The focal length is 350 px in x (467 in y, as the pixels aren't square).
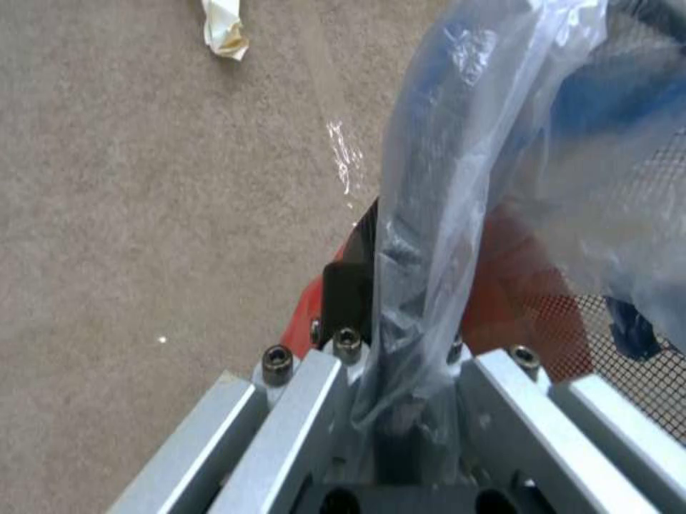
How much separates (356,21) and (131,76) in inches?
14.58

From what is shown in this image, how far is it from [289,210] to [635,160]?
1.221 ft

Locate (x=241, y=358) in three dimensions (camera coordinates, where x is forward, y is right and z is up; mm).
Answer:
(383, -112, -82)

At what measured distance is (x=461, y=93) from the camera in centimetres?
8.9

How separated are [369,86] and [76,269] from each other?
0.44 meters

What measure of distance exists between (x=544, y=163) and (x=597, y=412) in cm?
8.7

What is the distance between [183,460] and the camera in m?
0.07

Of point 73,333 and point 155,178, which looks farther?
point 155,178

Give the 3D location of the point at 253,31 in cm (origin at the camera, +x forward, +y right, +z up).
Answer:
(57.0, -14.8, 28.0)

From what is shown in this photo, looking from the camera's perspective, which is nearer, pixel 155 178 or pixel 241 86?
pixel 155 178

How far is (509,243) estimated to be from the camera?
154 millimetres

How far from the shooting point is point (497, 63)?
9.0 centimetres

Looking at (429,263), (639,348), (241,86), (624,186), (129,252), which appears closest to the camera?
(429,263)

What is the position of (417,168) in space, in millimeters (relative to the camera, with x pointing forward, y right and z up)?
(94, 20, 18)

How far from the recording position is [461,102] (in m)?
0.09

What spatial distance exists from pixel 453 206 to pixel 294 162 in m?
0.42

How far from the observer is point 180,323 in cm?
38.5

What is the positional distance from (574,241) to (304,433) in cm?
14.1

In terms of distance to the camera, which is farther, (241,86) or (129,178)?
(241,86)

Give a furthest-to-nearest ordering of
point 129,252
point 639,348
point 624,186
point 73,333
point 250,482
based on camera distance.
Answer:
1. point 129,252
2. point 73,333
3. point 639,348
4. point 624,186
5. point 250,482

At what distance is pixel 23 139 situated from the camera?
0.43m

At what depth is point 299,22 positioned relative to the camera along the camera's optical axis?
0.60 meters

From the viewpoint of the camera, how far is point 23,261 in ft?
1.25
